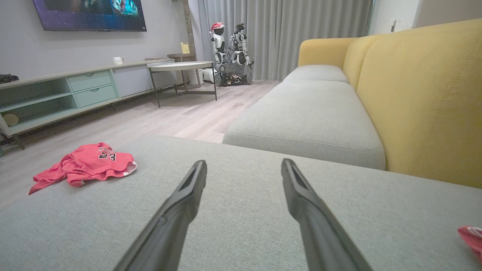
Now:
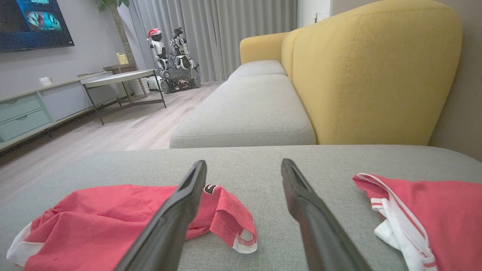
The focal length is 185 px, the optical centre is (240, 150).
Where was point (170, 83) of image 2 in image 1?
[223, 77]
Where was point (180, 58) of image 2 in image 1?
[238, 53]
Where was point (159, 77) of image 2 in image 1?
[214, 70]
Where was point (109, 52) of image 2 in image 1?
[174, 41]
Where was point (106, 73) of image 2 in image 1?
[168, 60]
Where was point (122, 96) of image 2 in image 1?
[179, 84]
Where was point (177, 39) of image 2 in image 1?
[238, 34]
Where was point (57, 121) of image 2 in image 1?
[122, 97]
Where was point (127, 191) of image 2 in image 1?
hidden
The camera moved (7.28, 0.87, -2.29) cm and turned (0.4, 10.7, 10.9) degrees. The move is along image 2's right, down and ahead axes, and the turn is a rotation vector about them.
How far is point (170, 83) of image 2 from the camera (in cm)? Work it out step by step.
Match in image 1: (223, 77)
Lens distortion: small
Corrected for the turn = (223, 77) rotated by (-0.4, -10.7, -10.9) degrees = (173, 83)
Shift in x = 173 − 170 = 3 px, too small to triangulate
Depth by eye ≈ 321.9 cm
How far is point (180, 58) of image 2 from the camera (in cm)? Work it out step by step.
Match in image 1: (238, 53)
Lens distortion: small
Corrected for the turn = (238, 53) rotated by (-0.4, -10.7, -10.9) degrees = (184, 57)
Shift in x = 184 − 180 = 4 px, too small to triangulate
Depth by eye ≈ 326.9 cm
